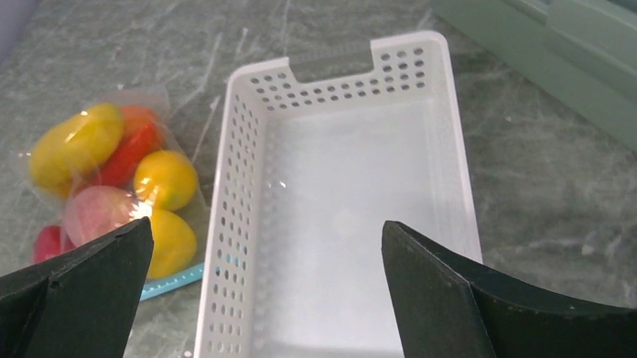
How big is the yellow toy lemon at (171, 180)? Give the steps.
Real size: about 6.5 cm
Opposite edges: (136, 174), (197, 186)
Apparent size = sqrt((197 - 136)^2 + (186 - 174)^2) = 62 px
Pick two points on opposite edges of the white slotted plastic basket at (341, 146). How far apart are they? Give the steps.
Real size: about 21.2 cm
Opposite edges: (213, 198), (476, 228)
Apparent size = sqrt((476 - 213)^2 + (228 - 198)^2) = 265 px
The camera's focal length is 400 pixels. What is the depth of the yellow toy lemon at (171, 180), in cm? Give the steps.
Distance from the camera = focal length * real size / apparent size = 400 * 6.5 / 62 = 41.9 cm
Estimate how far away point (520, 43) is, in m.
0.351
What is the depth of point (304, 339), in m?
0.360
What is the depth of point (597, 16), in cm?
25.6
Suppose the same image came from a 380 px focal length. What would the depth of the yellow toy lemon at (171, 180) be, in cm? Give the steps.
Distance from the camera = focal length * real size / apparent size = 380 * 6.5 / 62 = 39.8 cm
